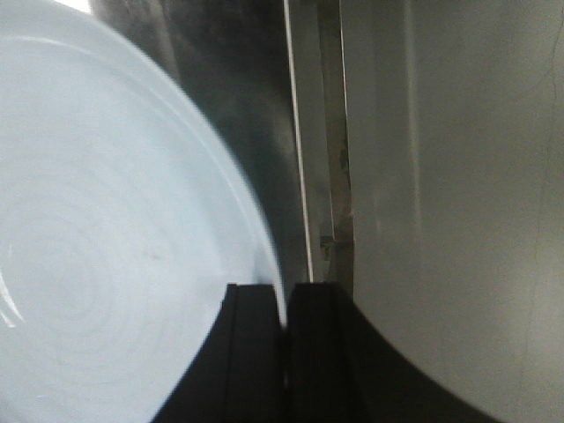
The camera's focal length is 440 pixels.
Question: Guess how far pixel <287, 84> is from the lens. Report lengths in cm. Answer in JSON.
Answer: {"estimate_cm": 14.5}

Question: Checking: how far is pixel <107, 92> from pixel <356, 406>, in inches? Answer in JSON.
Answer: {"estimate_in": 4.6}

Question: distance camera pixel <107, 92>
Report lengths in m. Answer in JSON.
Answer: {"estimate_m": 0.139}

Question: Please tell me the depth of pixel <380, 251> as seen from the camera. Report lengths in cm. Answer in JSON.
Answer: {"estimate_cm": 95.1}

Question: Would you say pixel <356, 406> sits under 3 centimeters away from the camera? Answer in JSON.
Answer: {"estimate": false}

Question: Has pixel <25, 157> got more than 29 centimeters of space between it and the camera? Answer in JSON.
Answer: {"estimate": false}

